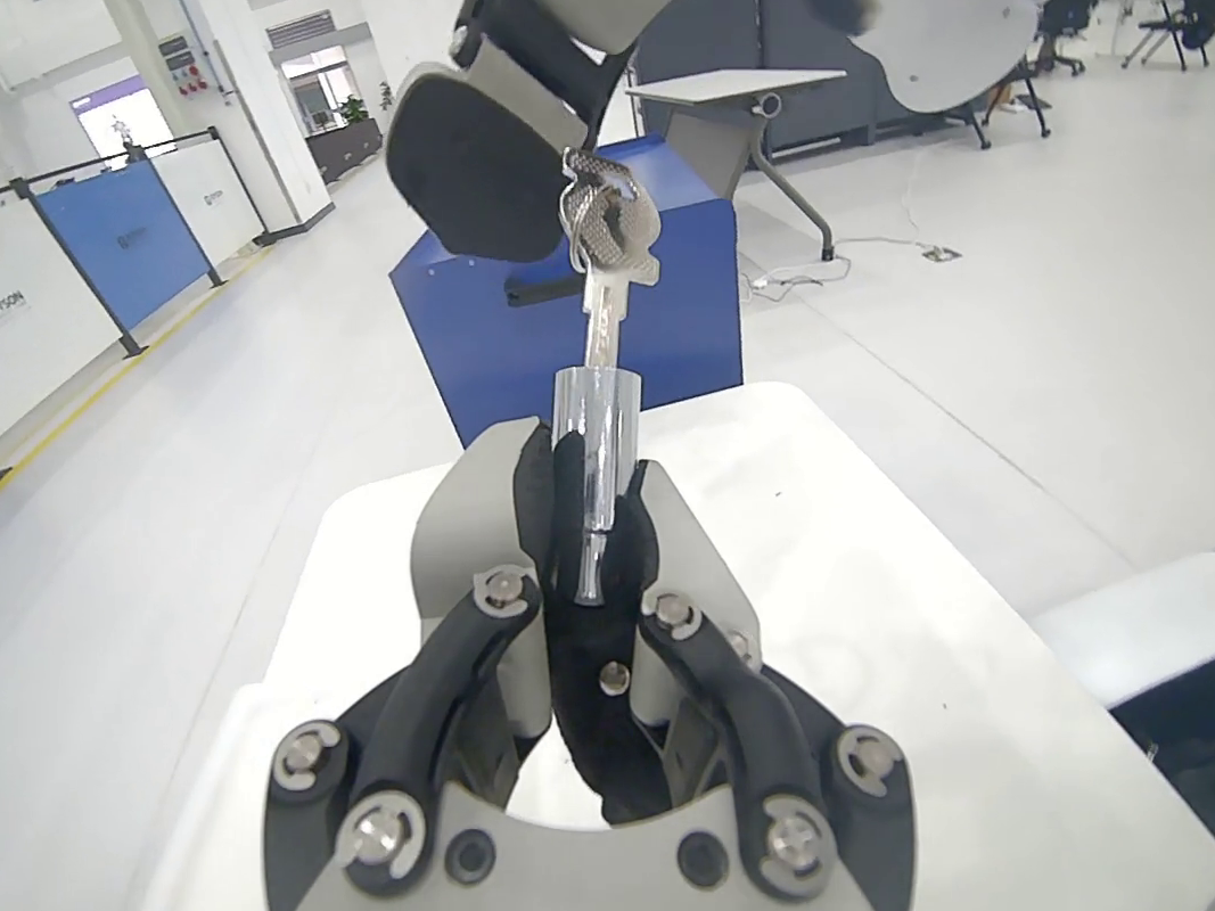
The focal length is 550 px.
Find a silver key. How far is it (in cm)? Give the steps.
Pixel: (610, 220)
Opposite edges: (571, 261), (650, 248)
Span in pixels = √((650 − 571)² + (261 − 248)²) = 80 px
Real span ≈ 1.8 cm
Depth = focal length × real span ÷ span in pixels = 550 × 1.8 ÷ 80 = 12.4 cm
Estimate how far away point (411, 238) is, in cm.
421.6
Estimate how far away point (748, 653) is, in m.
0.083
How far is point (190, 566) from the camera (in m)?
1.631
